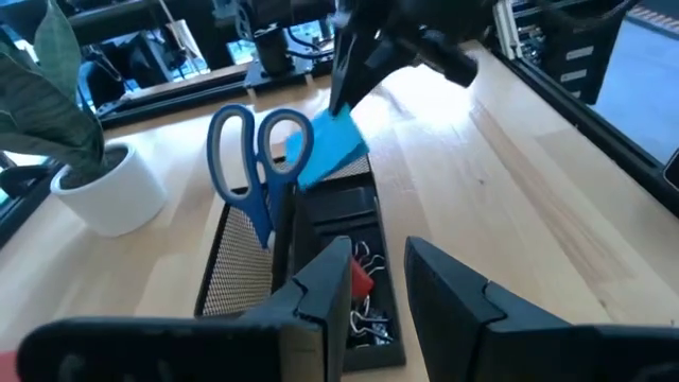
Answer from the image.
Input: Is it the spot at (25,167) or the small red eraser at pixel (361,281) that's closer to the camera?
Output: Looks like the small red eraser at pixel (361,281).
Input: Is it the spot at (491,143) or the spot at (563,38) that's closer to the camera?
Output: Looks like the spot at (491,143).
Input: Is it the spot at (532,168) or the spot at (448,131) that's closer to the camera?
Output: Looks like the spot at (532,168).
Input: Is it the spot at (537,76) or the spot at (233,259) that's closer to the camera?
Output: Looks like the spot at (233,259).
